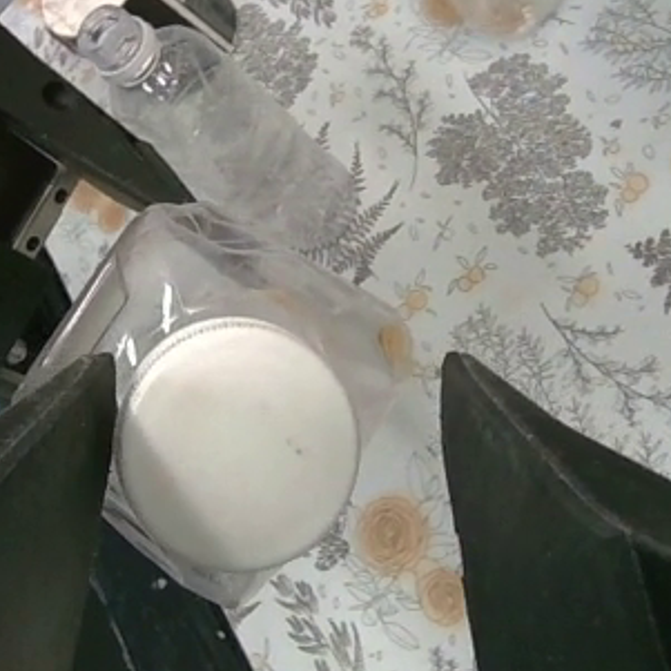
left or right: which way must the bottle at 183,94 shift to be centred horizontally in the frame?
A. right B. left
A
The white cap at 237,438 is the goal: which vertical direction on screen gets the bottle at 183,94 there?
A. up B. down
B
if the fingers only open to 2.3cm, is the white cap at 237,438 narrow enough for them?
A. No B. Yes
A
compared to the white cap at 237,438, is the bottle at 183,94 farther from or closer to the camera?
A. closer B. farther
B
